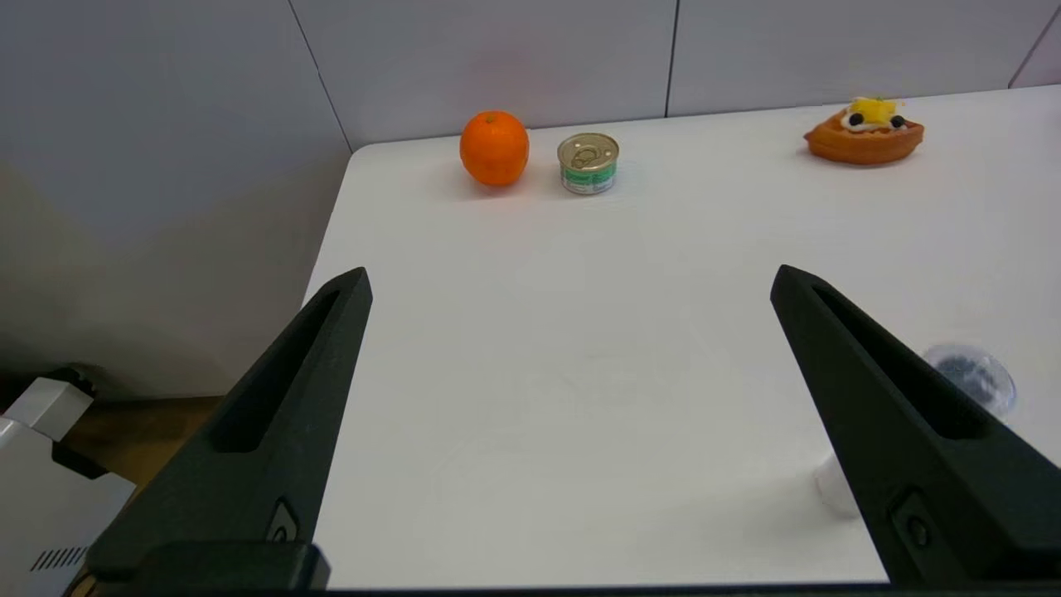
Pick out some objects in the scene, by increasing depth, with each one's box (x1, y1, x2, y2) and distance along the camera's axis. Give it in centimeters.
- clear plastic bottle: [814, 344, 1016, 519], 24.7 cm
- brown boat toy: [804, 98, 924, 165], 55.0 cm
- orange fruit: [460, 111, 529, 186], 55.2 cm
- small tin can: [557, 133, 619, 195], 56.3 cm

